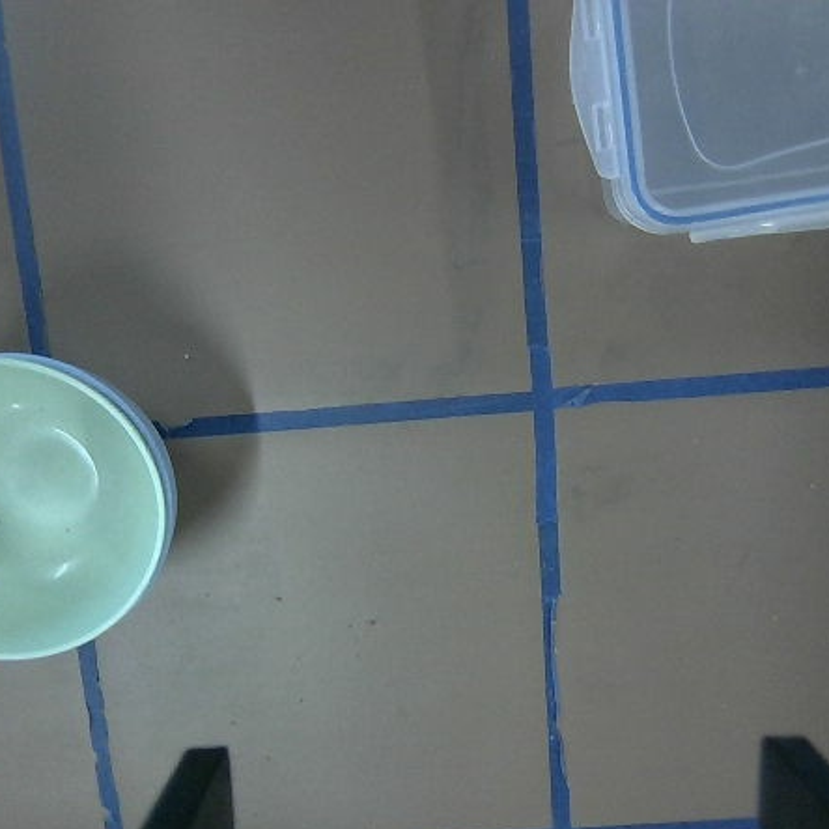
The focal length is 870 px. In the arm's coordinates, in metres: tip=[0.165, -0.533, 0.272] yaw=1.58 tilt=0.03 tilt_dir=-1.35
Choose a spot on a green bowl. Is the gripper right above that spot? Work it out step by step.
Green bowl: at (4, 493)
Where the gripper would land: (469, 497)
Error right in the image ~ -0.231 m
Error up in the image ~ 0.009 m
Image right, in the arm's axes = (cos(yaw), sin(yaw)) = (cos(1.58), sin(1.58)) = (-0.009, 1.000)
Image up, in the arm's axes = (-sin(yaw), cos(yaw)) = (-1.000, -0.009)
Move = error right * image right + error up * image up = -0.231 * (-0.009, 1.000) + 0.009 * (-1.000, -0.009) = (-0.007, -0.231) m
Goal = tip + move = (0.165, -0.533) + (-0.007, -0.231) = (0.158, -0.764) m
Distance to move = sqrt((-0.007)**2 + (-0.231)**2) = 0.231 m
Lined up (within 0.02 m)? 0.231 >= 0.02, so no
